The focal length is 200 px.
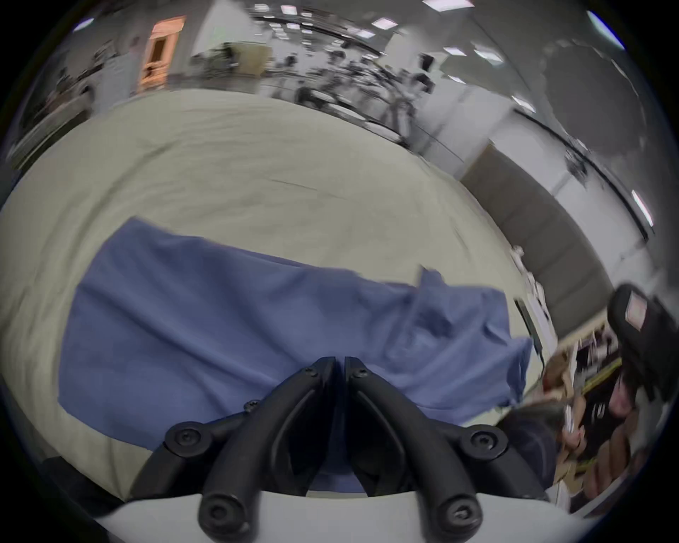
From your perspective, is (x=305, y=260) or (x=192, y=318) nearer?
(x=192, y=318)

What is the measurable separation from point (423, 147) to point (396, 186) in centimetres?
342.9

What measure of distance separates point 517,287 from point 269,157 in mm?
706

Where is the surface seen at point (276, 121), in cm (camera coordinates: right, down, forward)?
(-16.7, -39.8, 41.4)

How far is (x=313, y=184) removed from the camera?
0.882 feet

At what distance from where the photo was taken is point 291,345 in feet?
0.385

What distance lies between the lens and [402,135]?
213.1cm

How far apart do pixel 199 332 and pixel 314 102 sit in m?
3.902

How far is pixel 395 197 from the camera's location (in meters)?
0.366

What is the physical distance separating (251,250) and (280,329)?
3.16 inches

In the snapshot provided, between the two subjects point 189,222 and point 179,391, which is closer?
point 179,391

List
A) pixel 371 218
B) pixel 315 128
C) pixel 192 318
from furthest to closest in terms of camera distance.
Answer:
1. pixel 315 128
2. pixel 371 218
3. pixel 192 318

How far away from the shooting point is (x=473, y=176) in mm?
969

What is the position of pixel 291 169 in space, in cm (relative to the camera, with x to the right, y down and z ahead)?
(-7.3, -15.6, 27.3)

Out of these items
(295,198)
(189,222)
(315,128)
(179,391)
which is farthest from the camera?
(315,128)

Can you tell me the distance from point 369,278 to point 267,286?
0.354ft

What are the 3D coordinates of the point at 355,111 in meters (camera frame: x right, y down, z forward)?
(0.356, -3.761, 3.687)

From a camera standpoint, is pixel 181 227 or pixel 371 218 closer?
pixel 181 227

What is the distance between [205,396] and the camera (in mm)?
85

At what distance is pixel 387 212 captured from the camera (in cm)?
31.2

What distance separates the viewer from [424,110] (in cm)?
280.0

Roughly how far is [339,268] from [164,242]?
6.27 inches

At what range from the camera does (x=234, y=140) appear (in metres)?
0.270
